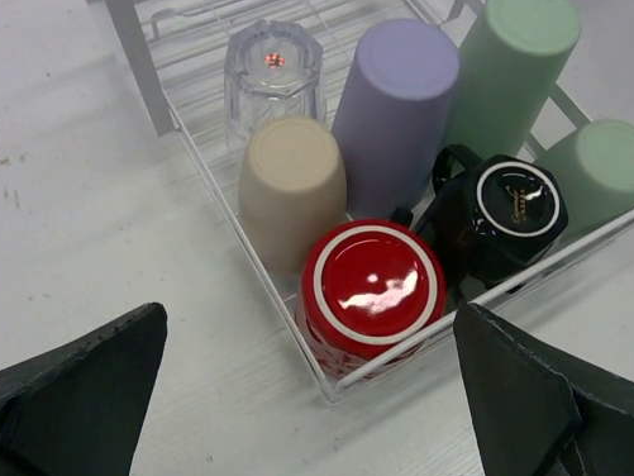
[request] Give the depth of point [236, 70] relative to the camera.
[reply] ~0.327 meters
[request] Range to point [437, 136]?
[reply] ~0.313 meters
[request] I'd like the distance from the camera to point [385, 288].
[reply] ~0.274 meters
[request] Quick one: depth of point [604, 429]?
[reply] ~0.064 meters
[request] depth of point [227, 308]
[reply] ~0.397 meters
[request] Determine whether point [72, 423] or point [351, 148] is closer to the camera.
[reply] point [72, 423]
